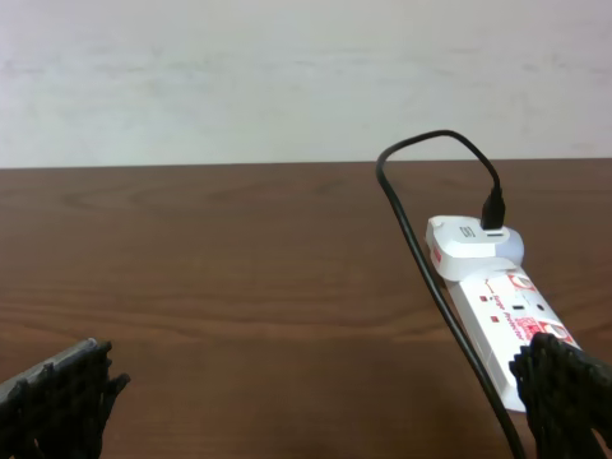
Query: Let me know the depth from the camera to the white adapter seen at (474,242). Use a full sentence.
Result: The white adapter seen at (474,242) has a depth from the camera of 13.2 inches.
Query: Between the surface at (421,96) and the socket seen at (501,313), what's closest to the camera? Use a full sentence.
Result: Between the surface at (421,96) and the socket seen at (501,313), the one that comes first in depth is the socket seen at (501,313).
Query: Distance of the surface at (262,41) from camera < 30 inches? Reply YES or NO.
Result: YES.
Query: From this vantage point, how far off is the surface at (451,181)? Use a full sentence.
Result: Relative to the camera, the surface at (451,181) sits at a depth of 21.1 inches.
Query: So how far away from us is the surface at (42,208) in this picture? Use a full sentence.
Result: The surface at (42,208) appears at a camera distance of 20.8 inches.
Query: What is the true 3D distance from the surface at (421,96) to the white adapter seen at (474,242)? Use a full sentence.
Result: The actual distance between the surface at (421,96) and the white adapter seen at (474,242) is close to 12.0 inches.
